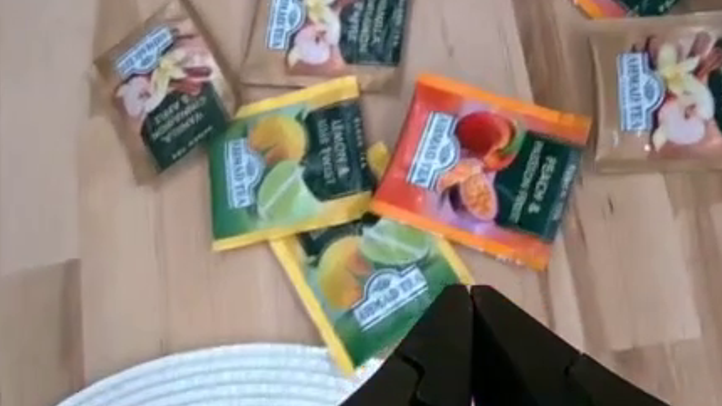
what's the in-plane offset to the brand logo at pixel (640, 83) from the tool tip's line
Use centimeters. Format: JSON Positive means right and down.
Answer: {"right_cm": 7.8, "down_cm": -2.7}
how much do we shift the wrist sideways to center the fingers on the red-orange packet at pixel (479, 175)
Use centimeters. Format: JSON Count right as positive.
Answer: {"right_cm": 1.2}
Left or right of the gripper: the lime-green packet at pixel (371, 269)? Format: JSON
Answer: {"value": "left"}
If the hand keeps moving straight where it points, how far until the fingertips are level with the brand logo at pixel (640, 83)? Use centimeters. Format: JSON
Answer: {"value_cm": 13.2}
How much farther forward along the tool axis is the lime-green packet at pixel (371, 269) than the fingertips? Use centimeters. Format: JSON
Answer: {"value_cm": 10.6}
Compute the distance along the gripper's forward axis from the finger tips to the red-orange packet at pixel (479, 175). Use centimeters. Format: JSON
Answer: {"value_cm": 12.1}
